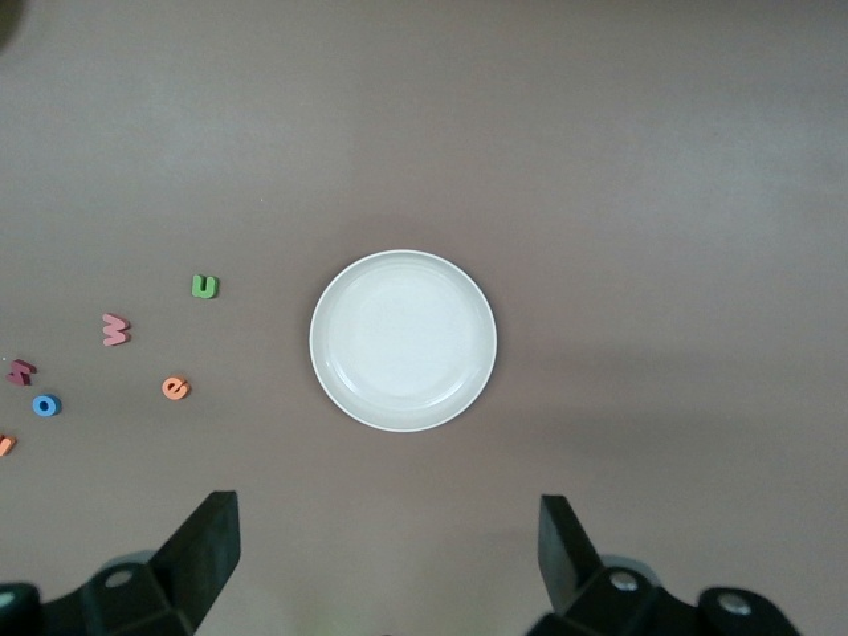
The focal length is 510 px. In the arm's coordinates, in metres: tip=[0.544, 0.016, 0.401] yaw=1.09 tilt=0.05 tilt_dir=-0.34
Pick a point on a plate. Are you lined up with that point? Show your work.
Plate: at (402, 331)
Spot straight below the gripper: (411, 315)
Error right in the picture ~ -0.011 m
Error up in the picture ~ -0.018 m
Picture right, in the arm's axes = (cos(yaw), sin(yaw)) = (cos(1.09), sin(1.09)) = (0.462, 0.887)
Picture up, in the arm's axes = (-sin(yaw), cos(yaw)) = (-0.887, 0.462)
Move = error right * picture right + error up * picture up = -0.011 * (0.462, 0.887) + (-0.018) * (-0.887, 0.462) = (0.011, -0.018) m
Goal = tip + move = (0.544, 0.016) + (0.011, -0.018) = (0.555, -0.002) m
Distance to move = sqrt(0.011**2 + (-0.018)**2) = 0.021 m
Lined up (within 0.02 m)? 0.021 >= 0.02, so no
